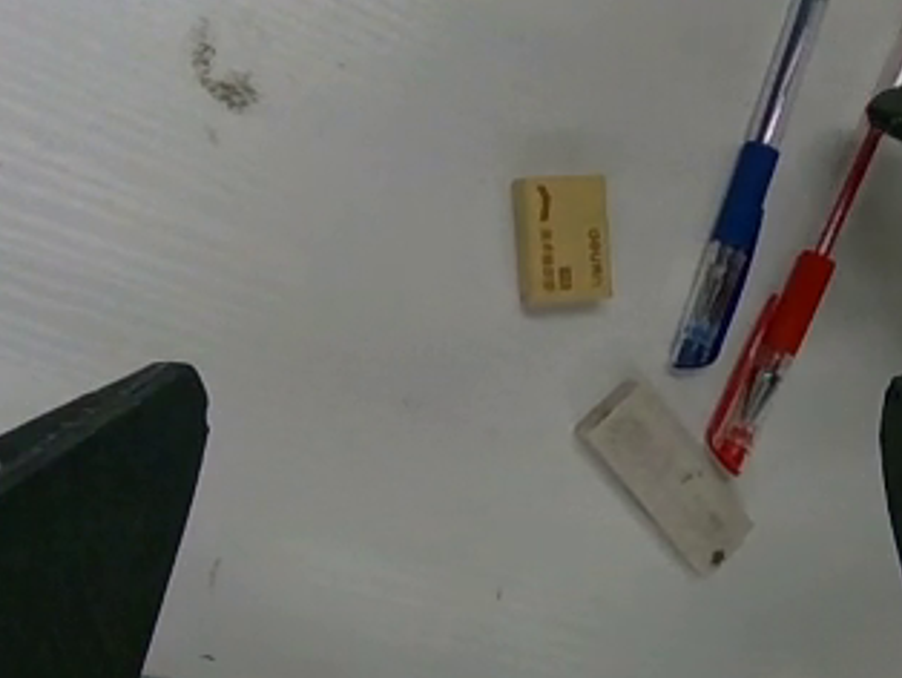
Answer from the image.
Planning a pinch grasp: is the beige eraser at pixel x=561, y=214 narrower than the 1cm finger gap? no
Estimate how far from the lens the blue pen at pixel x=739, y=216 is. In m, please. Around 0.303m.
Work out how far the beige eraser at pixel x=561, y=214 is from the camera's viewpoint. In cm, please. It's roughly 28.1cm from the lens.
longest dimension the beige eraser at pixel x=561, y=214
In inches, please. My estimate is 1.3in.
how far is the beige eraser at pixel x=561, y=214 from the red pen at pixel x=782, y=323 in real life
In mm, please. 73mm or so.
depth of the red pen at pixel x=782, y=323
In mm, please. It's roughly 310mm from the lens.
